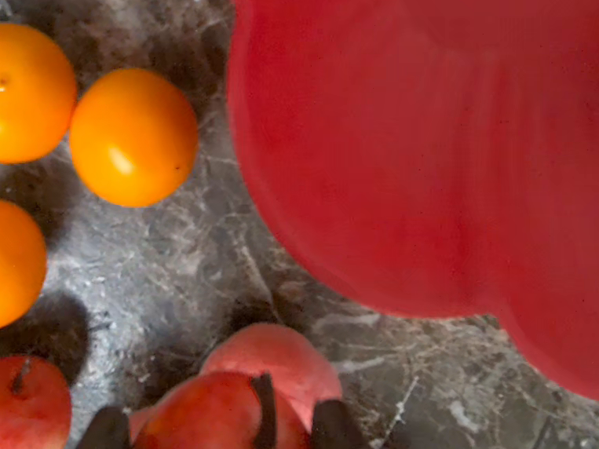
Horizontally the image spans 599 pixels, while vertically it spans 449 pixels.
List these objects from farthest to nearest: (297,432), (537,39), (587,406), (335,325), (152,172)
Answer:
(587,406)
(335,325)
(537,39)
(152,172)
(297,432)

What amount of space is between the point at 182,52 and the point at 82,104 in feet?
0.11

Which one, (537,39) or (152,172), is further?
(537,39)

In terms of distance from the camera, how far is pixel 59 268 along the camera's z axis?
15.9cm

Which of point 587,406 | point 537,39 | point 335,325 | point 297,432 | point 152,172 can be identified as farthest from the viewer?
point 587,406

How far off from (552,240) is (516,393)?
0.08 meters

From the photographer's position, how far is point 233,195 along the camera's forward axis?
16.2 centimetres

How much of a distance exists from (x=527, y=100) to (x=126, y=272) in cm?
13.1

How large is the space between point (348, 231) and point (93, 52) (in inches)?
3.30

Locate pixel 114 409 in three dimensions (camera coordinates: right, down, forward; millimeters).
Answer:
(-32, 29, 92)

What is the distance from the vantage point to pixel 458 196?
0.14 metres

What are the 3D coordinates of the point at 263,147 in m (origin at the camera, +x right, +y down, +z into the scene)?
(-0.008, -0.015, 0.105)

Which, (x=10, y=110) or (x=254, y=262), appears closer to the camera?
(x=10, y=110)

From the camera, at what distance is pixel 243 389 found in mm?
100

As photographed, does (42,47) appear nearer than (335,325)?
Yes

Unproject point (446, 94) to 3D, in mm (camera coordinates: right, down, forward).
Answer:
(39, -34, 148)

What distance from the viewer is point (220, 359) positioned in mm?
159

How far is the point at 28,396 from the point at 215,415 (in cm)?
8.5

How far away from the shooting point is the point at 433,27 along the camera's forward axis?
151 millimetres

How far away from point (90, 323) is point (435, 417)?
4.94 inches

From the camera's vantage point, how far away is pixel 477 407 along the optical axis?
213mm

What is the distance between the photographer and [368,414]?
0.670ft

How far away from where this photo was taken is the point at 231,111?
0.10 meters
